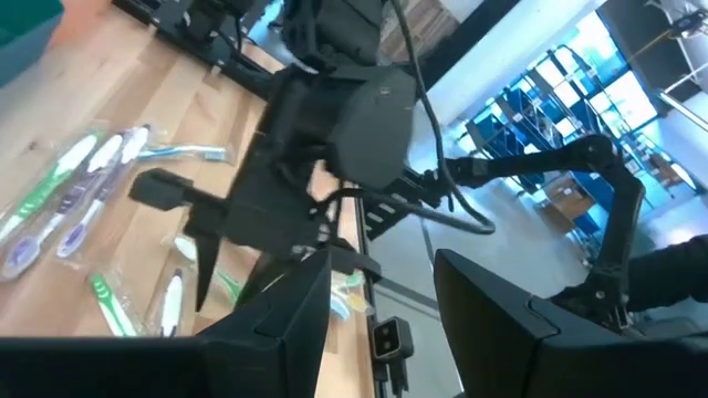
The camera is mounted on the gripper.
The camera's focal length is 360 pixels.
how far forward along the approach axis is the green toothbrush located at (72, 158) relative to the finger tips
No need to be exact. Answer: About 0.23m.
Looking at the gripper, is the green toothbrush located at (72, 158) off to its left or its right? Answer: Left.
